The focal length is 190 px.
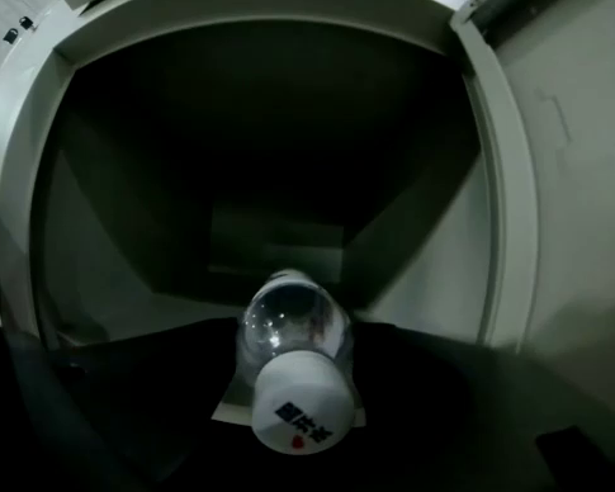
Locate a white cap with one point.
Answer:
(301, 414)

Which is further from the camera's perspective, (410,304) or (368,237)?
(368,237)

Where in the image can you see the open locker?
(496, 261)

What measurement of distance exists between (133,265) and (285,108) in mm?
258

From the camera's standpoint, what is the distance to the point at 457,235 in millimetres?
122

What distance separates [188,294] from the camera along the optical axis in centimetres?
26.9

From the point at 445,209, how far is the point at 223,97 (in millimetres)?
223

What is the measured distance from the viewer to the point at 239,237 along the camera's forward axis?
43.7 cm

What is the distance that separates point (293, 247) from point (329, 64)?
36.9 cm

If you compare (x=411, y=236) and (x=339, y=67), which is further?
(x=411, y=236)

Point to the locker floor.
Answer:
(226, 411)

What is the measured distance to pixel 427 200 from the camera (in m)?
0.156

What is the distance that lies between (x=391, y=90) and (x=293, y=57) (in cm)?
8.9

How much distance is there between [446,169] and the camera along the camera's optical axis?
0.128 meters

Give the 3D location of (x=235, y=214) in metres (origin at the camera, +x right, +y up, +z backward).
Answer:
(-0.172, 0.073, -0.432)

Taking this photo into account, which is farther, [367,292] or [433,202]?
[367,292]

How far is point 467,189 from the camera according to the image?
4.30 inches

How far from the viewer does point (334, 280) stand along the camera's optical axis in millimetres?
451

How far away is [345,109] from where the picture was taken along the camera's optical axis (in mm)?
165

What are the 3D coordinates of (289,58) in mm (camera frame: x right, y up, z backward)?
(-11, 137, -103)
